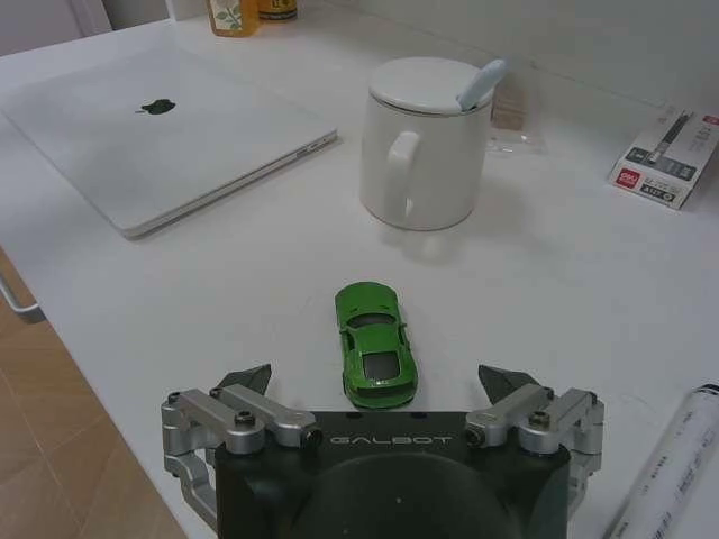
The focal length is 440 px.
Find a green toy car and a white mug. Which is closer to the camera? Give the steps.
Green toy car: pixel (375, 357), depth ≈ 22.5 cm
White mug: pixel (424, 145), depth ≈ 27.6 cm
Compare the depths: 22.5 < 27.6
Closer: green toy car
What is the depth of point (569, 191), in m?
0.37
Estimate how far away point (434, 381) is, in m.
0.24
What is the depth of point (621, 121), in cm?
45.2
